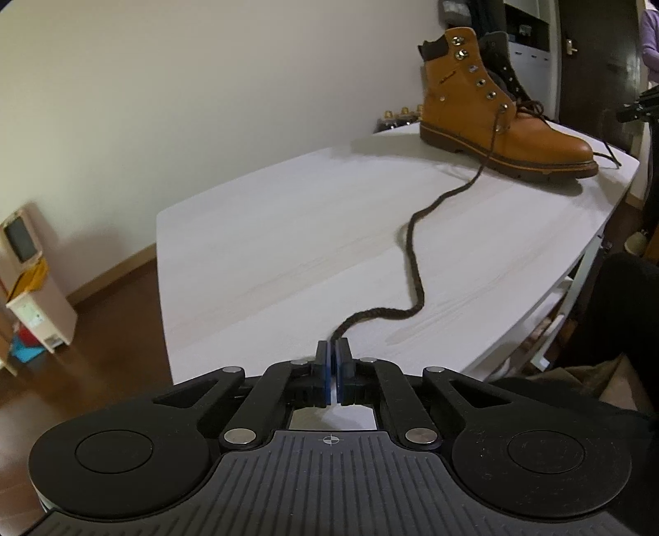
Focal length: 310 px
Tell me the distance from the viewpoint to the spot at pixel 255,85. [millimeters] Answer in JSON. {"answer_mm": 1409}
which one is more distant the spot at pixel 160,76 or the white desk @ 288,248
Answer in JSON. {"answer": "spot at pixel 160,76"}
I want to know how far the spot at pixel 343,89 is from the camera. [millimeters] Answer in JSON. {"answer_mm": 1688}
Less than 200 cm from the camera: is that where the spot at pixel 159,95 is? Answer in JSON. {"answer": true}
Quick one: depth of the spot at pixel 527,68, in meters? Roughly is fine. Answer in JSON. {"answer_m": 1.98}
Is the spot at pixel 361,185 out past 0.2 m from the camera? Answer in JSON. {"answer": true}
